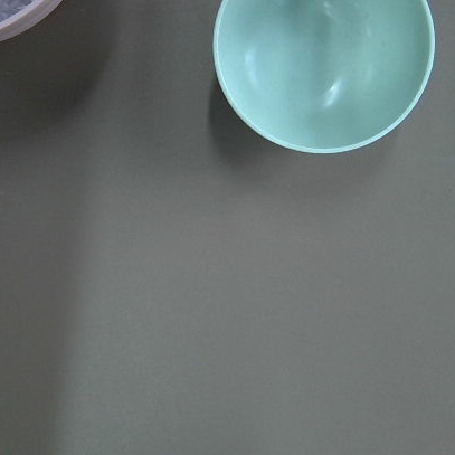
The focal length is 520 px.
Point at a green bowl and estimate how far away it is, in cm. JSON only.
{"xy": [323, 46], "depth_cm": 37.0}
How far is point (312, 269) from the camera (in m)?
0.379
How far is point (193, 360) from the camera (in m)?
0.381
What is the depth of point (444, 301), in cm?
37.8
